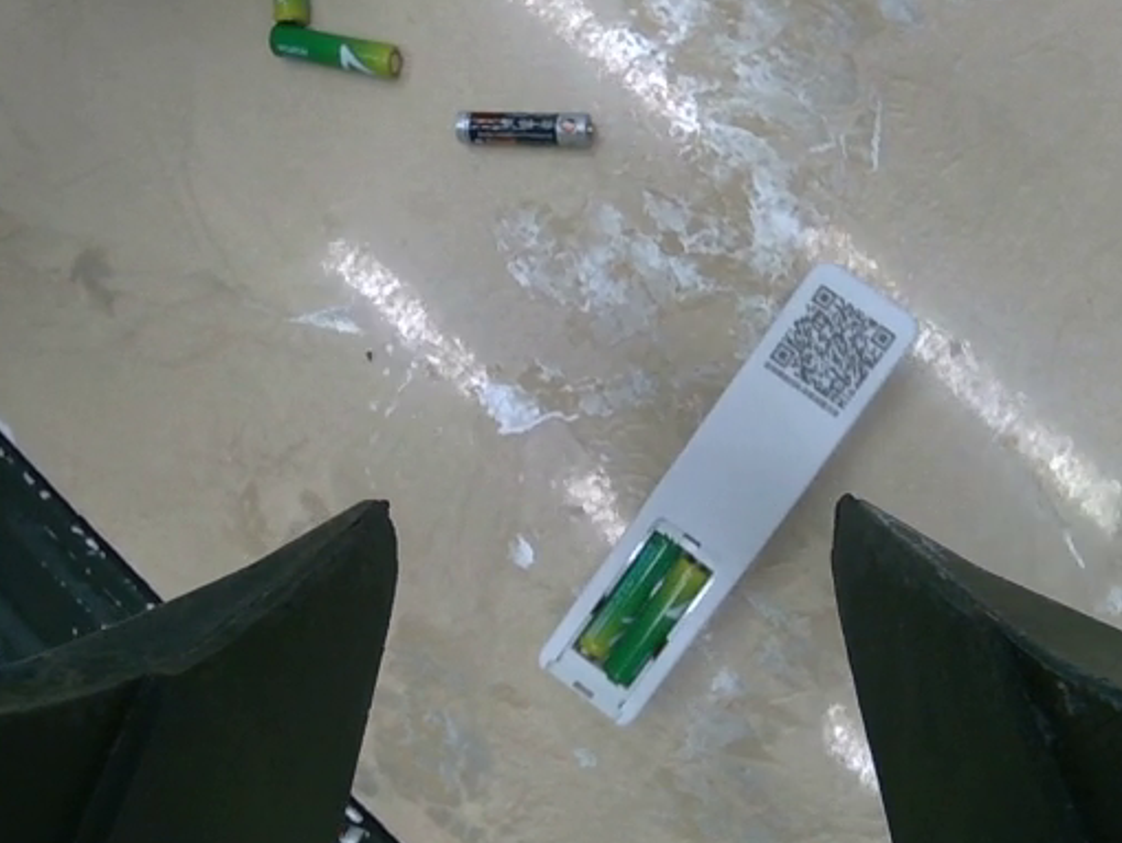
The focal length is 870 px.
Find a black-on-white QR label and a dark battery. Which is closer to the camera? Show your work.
Black-on-white QR label: pixel (837, 344), depth ≈ 24.2 cm
Dark battery: pixel (480, 126), depth ≈ 26.9 cm
Depths: 24.2 < 26.9
Closer to the camera: black-on-white QR label
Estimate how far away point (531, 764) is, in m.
0.288
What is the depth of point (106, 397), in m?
0.307
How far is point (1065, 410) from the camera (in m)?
0.252
